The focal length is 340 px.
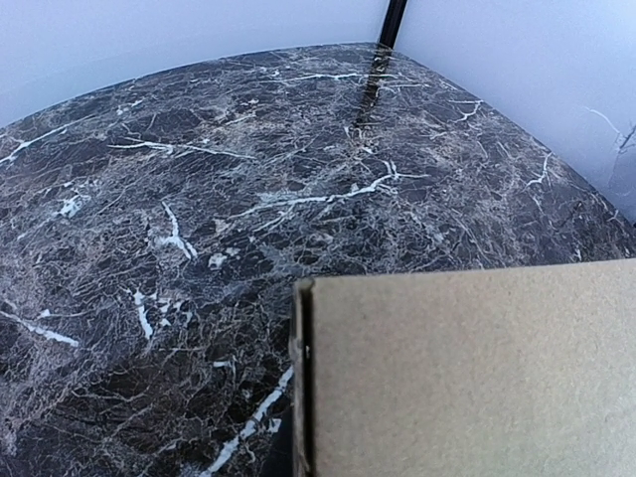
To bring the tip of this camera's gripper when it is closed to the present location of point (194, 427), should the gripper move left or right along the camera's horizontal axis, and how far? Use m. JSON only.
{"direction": "left", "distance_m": 0.071}

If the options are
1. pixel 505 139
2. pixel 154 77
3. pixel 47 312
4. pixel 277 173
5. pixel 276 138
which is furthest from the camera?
pixel 505 139

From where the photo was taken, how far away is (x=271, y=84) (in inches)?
18.18

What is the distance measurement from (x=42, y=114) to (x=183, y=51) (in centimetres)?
25.2

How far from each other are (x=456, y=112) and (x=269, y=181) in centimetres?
38.0

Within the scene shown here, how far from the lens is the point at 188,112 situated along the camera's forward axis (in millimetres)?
385

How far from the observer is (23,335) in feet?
0.598

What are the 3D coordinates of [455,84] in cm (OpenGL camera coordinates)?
(30.4, 32.3, -61.6)

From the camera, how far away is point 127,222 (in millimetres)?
264

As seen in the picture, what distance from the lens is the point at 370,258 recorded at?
0.919 ft

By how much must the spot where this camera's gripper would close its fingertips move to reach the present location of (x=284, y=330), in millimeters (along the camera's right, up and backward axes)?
(-19, -8, -136)

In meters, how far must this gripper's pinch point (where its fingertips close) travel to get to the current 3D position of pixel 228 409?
0.119

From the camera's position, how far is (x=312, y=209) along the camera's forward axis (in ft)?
1.009

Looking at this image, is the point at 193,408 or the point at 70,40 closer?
the point at 193,408

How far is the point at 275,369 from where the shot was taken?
0.209m

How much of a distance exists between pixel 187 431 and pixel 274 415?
55 millimetres

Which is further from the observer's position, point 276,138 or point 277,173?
point 276,138

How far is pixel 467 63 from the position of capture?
0.636 m

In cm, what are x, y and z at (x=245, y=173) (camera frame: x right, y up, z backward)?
(-6.2, 6.5, -32.5)

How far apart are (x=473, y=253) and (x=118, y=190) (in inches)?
13.56

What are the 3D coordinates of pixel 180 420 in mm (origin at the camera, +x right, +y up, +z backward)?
(-78, -109, -177)

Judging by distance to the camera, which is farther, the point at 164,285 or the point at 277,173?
the point at 277,173

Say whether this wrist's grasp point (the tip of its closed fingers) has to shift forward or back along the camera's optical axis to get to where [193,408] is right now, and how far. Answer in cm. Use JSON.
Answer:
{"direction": "forward", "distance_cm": 9.1}

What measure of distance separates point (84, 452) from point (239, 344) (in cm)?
12.9

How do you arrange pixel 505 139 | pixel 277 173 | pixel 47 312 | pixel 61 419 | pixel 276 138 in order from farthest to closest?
pixel 505 139 > pixel 276 138 > pixel 277 173 > pixel 47 312 > pixel 61 419

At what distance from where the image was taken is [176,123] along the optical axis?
14.44 inches

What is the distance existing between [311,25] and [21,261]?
65.3 cm
